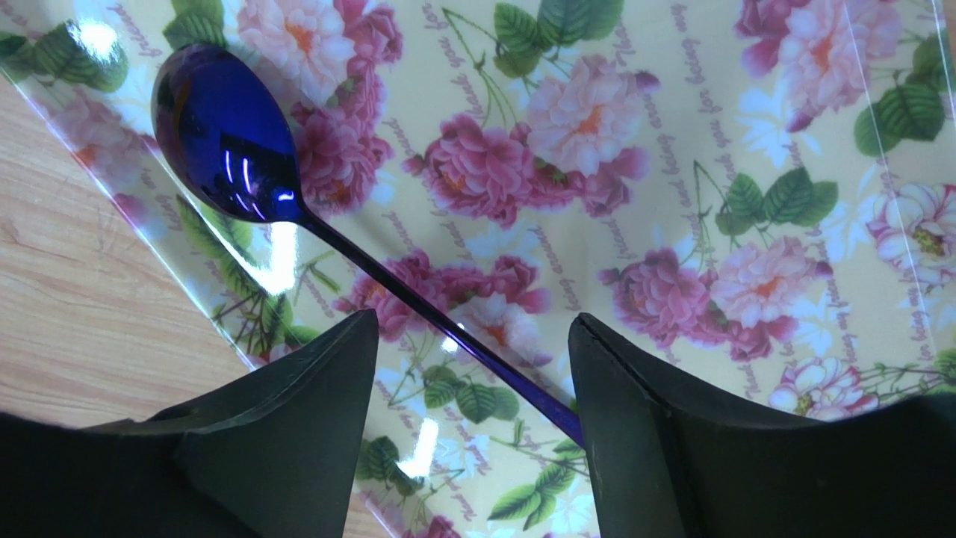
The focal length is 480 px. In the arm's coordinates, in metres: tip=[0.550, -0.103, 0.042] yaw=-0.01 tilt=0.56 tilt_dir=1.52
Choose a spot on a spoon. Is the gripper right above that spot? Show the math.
Spoon: at (224, 135)
Where the gripper would land: (469, 307)
Error right in the picture ≈ -0.063 m
Error up in the picture ≈ 0.057 m
Picture right, in the arm's axes = (cos(yaw), sin(yaw)) = (cos(-0.01), sin(-0.01)) = (1.000, -0.010)
Picture up, in the arm's axes = (-sin(yaw), cos(yaw)) = (0.010, 1.000)
Move = error right × picture right + error up × picture up = -0.063 × (1.000, -0.010) + 0.057 × (0.010, 1.000) = (-0.062, 0.058) m
Goal = tip + move = (0.550, -0.103) + (-0.062, 0.058) = (0.488, -0.045) m
Distance to move = √((-0.062)² + 0.058²) = 0.085 m
Lined up (within 0.02 m)? 0.085 ≥ 0.02, so no
